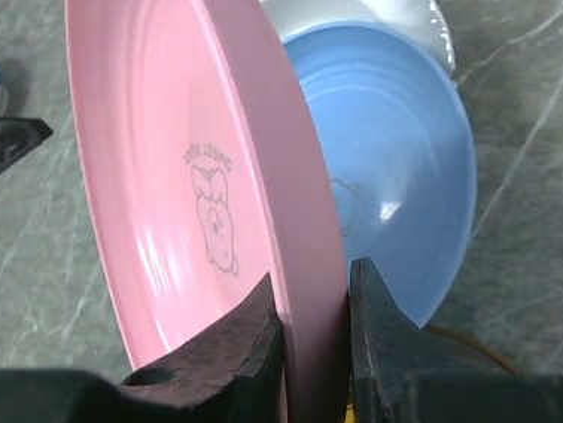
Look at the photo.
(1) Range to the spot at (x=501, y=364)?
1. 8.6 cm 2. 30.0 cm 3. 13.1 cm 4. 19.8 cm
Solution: 2
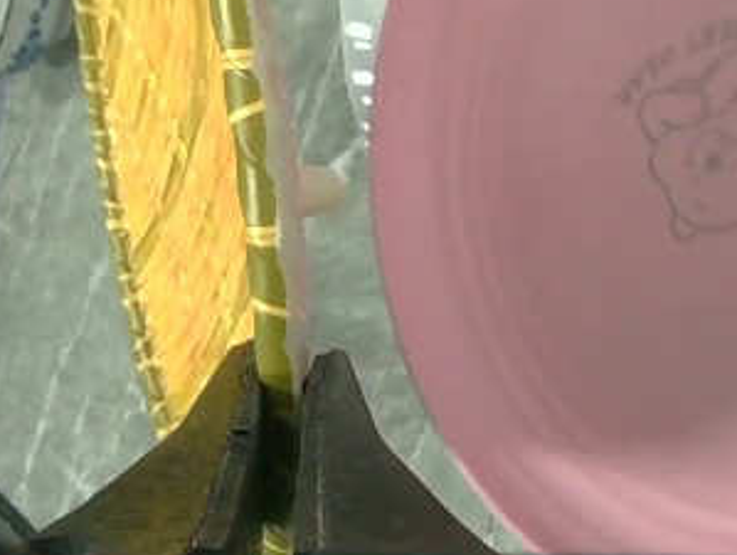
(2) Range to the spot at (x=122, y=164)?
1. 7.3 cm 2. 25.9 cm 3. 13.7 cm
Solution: 2
